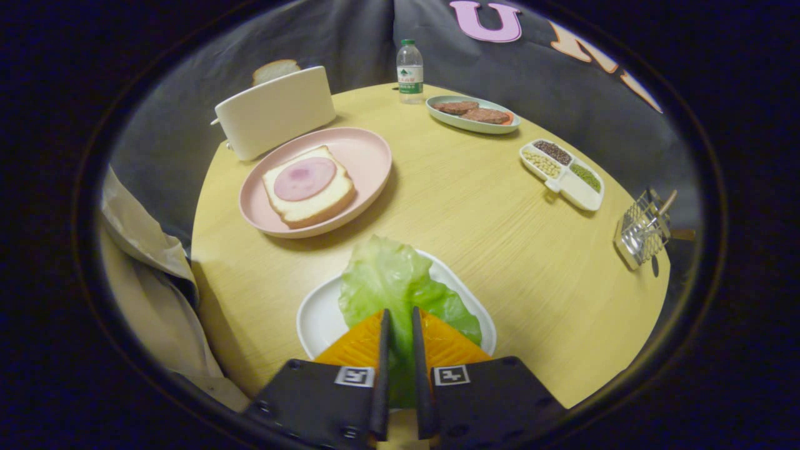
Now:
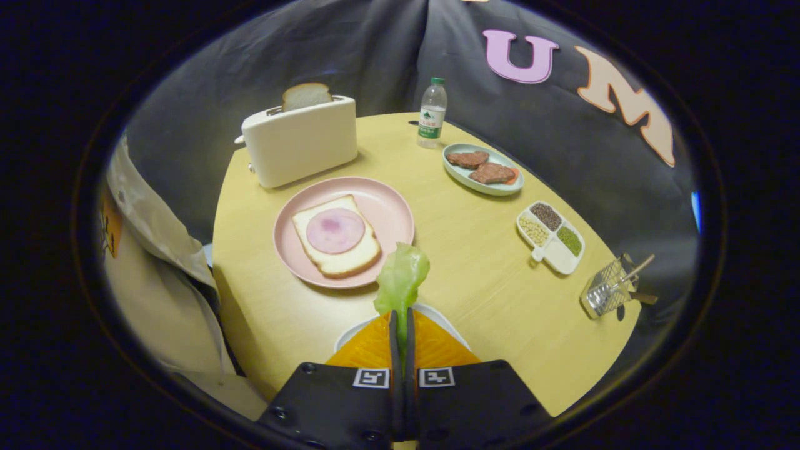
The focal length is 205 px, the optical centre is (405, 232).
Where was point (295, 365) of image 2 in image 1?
[260, 341]
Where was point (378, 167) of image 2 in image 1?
[358, 123]
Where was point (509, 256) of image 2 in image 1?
[518, 190]
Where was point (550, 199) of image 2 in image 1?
[554, 139]
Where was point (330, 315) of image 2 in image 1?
[297, 273]
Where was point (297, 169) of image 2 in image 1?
[273, 136]
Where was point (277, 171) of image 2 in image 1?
[253, 142]
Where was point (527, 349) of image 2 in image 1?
[566, 306]
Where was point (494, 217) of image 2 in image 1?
[493, 153]
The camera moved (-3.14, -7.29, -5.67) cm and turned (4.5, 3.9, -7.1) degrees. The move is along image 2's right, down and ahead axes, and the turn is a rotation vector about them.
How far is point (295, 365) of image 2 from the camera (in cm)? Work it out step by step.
Same point in image 1: (260, 341)
Lens distortion: too large to triangulate
Depth by eye: about 17.1 cm
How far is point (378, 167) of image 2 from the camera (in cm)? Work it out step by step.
Same point in image 1: (358, 123)
Lens distortion: too large to triangulate
Depth by eye: about 42.0 cm
